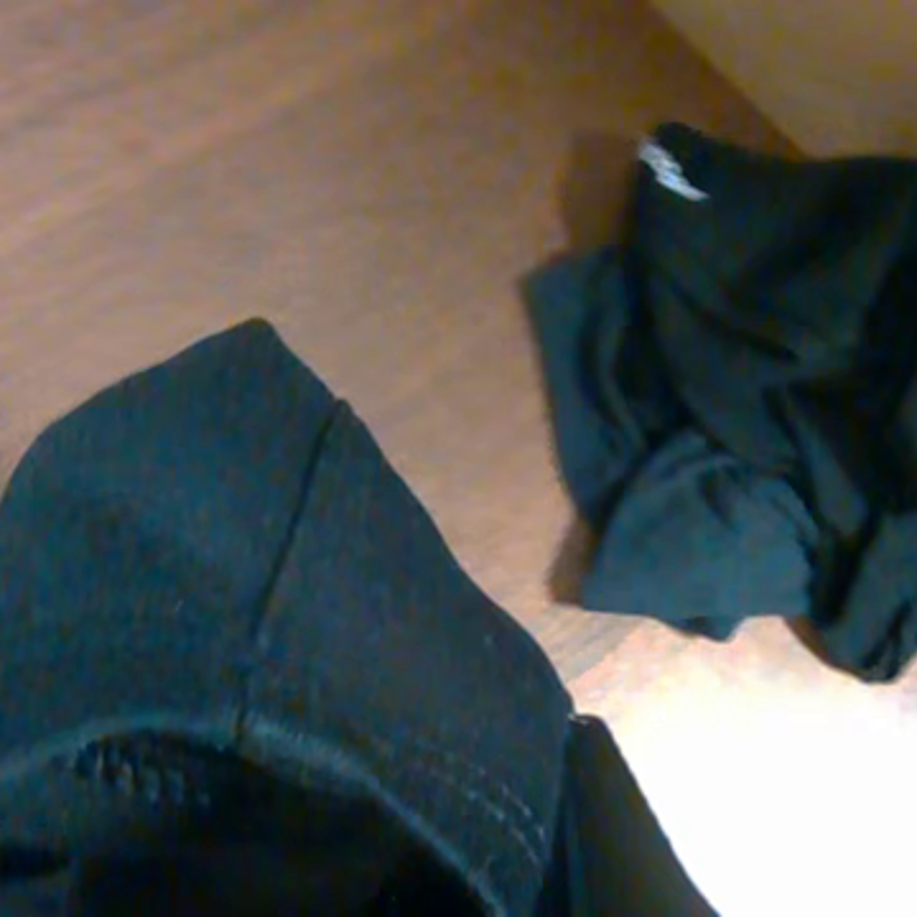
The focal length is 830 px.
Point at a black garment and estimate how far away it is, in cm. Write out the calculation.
Pixel: (839, 347)
Edges: (838, 663), (912, 162)
Span in the image = √((912 - 838)² + (663 - 162)²) = 506 px
Physical span ≈ 20.8 cm
Depth = focal length · physical span / span in the image = 830 · 20.8 / 506 = 34.1 cm
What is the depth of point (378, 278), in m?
0.36
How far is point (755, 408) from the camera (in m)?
0.33
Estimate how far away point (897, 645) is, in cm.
34.0
